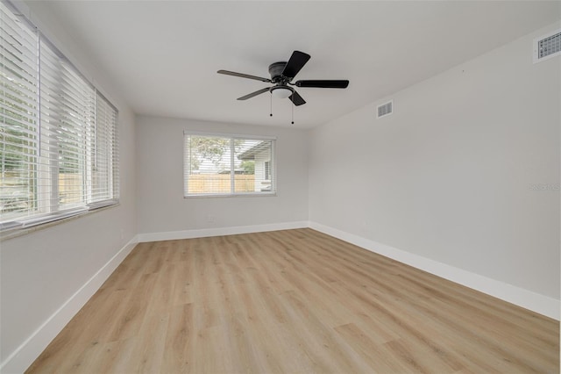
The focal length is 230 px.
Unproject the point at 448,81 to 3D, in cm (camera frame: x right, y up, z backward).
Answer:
(194, 122, -265)

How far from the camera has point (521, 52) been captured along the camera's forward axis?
208 cm

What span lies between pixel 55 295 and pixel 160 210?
2845 millimetres

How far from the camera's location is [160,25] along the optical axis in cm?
187

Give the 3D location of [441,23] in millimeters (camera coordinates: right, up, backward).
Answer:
(1311, 1332, -1874)

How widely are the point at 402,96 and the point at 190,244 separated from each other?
4161 millimetres

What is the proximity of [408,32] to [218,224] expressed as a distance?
430 cm

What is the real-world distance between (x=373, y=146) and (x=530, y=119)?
1.84 metres

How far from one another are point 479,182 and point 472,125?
0.60 meters

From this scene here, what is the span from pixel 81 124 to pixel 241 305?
228cm

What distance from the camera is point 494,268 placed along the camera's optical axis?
227 cm

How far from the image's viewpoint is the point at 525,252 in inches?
81.3

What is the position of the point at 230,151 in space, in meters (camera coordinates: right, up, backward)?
(-1.08, 0.76, -4.94)

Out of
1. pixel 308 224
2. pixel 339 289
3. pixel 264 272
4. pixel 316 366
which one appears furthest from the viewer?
pixel 308 224

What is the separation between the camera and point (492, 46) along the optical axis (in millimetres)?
2213

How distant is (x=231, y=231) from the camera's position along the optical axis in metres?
4.94

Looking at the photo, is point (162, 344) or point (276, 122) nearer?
point (162, 344)

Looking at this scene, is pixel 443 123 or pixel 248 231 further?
pixel 248 231

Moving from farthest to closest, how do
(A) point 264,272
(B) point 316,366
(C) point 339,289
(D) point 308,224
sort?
(D) point 308,224 → (A) point 264,272 → (C) point 339,289 → (B) point 316,366

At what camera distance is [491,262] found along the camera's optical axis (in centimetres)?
229

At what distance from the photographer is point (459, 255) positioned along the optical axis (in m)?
2.56

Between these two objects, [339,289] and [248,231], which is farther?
[248,231]

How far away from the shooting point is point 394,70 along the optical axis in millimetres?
2652
